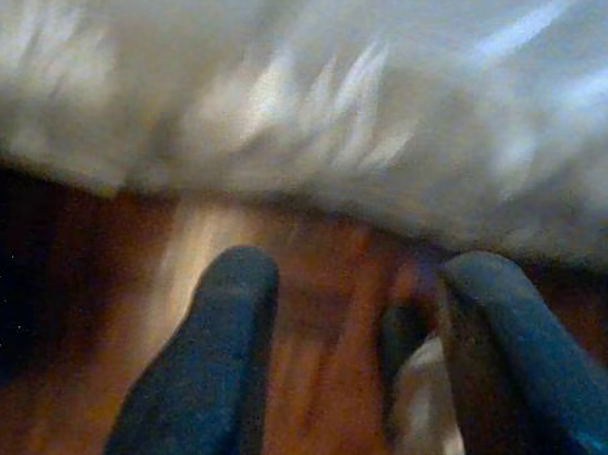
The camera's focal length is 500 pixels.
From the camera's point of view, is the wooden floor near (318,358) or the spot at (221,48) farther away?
The wooden floor near (318,358), it's more distant.

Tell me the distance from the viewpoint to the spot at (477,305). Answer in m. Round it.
It's roughly 0.08 m from the lens.

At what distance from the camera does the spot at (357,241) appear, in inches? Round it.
I'd estimate 25 in.

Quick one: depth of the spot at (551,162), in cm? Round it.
The camera is 24 cm from the spot at (551,162).

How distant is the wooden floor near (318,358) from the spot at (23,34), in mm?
Somewhere around 500 mm.

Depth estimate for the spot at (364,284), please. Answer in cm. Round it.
About 64 cm from the camera.

